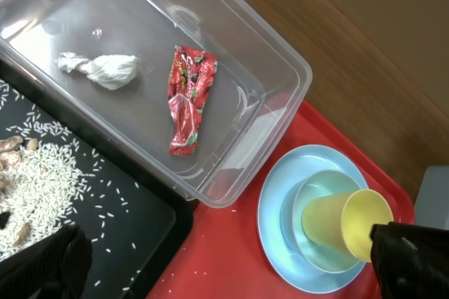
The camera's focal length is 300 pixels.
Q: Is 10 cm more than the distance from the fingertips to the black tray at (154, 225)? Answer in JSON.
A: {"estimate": false}
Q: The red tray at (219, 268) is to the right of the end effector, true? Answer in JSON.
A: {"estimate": false}
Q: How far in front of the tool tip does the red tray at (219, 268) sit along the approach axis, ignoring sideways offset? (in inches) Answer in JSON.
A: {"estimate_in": 6.5}
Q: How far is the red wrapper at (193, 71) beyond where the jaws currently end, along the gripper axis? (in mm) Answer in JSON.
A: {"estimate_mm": 288}
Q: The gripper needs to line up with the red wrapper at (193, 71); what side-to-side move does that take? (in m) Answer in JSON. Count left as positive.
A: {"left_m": 0.047}
